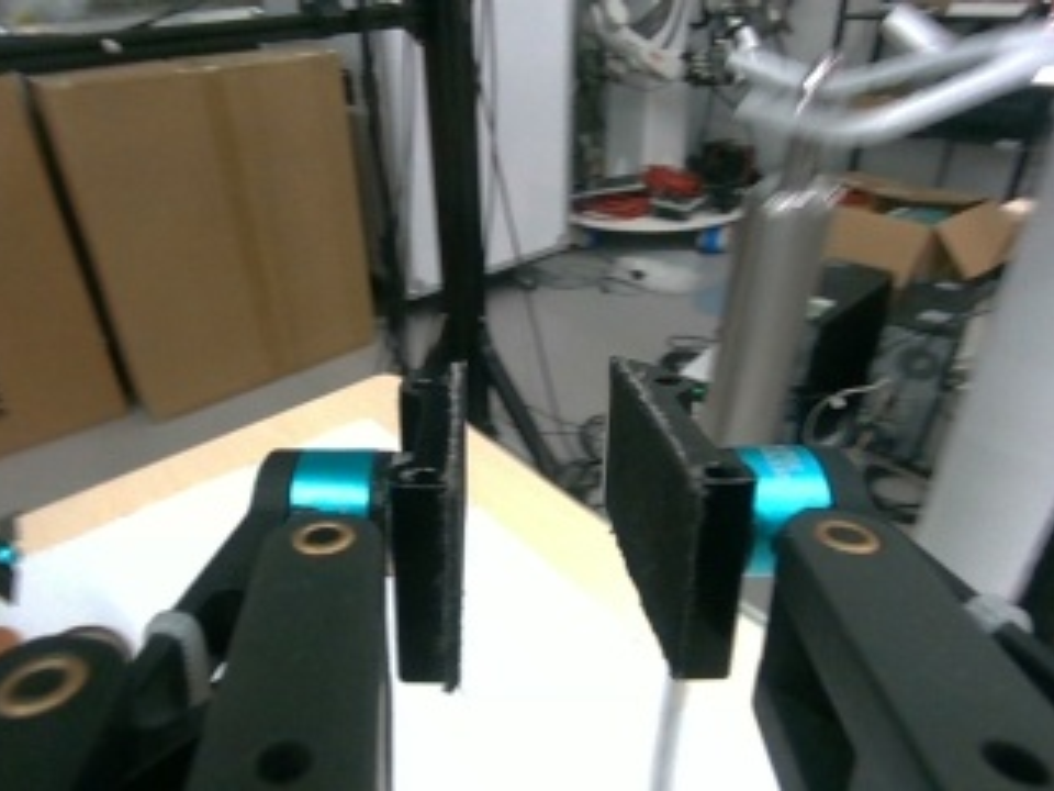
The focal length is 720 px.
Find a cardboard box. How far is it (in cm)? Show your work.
Location: (199, 143)
Edge pixels: (90, 252), (353, 166)
Apparent span = sqrt((353 - 90)^2 + (252 - 166)^2) = 277 px
Physical span: about 75.6 cm
Depth = focal length * physical span / apparent span = 720 * 75.6 / 277 = 196.5 cm
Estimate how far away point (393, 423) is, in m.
0.81
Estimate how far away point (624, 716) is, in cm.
46.6
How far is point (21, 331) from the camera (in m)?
1.83
